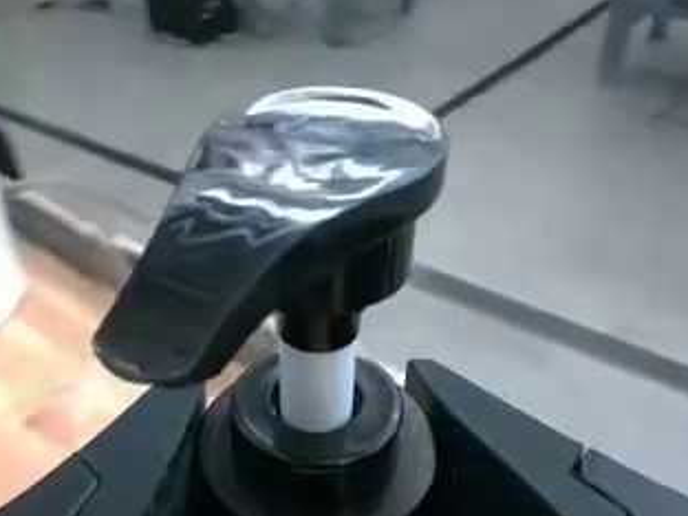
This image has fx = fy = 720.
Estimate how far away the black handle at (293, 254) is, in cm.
7.6
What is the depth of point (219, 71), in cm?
308.8
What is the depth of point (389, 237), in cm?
7.1
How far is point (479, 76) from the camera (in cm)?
283.7
